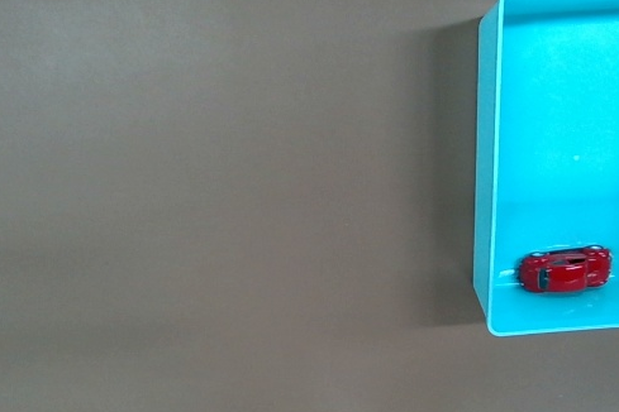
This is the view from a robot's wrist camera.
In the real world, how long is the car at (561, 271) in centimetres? 10.2
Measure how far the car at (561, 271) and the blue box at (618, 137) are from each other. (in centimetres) 16.1
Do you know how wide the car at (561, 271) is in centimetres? 4.9
